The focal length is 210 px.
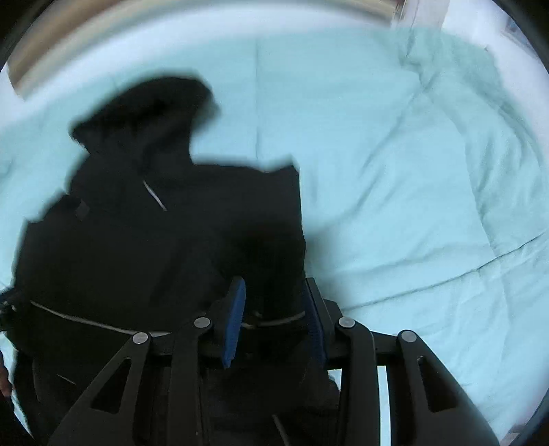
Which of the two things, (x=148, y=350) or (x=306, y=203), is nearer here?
(x=148, y=350)

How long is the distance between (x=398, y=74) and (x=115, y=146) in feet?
1.830

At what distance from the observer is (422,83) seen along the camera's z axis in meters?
0.276

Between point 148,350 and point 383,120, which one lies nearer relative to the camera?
point 148,350

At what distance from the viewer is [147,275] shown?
0.176 m

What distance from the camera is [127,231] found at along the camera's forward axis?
199mm

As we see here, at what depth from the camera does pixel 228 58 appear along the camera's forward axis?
0.347 meters

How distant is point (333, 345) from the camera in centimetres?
6.9

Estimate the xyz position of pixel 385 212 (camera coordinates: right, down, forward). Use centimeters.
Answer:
(13.3, -2.1, 22.6)

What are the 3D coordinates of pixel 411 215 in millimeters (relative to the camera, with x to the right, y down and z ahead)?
(170, -17, 220)

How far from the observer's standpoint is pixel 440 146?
238 millimetres

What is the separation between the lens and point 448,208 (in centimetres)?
21.3

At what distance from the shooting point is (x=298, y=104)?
306 millimetres

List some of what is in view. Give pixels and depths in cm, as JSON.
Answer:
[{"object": "garment", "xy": [144, 247], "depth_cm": 19.1}, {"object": "teal bed cover", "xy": [411, 191], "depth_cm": 22.9}]

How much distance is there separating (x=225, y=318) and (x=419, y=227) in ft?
0.795

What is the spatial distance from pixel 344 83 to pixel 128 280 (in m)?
0.450

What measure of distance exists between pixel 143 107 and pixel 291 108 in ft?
0.829

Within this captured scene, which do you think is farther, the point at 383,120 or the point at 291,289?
the point at 383,120
